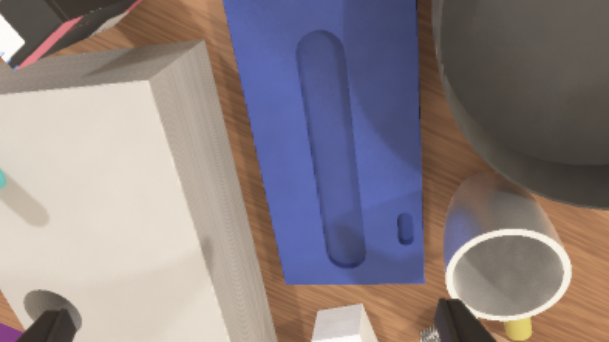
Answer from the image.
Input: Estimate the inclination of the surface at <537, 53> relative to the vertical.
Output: About 90°
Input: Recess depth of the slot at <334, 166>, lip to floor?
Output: About 0.2 inches
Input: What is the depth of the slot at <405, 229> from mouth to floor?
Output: About 0.2 inches
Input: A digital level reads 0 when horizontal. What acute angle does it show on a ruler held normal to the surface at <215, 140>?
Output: About 0°
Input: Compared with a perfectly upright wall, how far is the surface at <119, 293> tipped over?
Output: About 90°
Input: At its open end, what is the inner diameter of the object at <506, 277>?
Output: About 1.7 inches
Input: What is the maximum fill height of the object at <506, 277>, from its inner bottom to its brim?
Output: About 2.2 inches
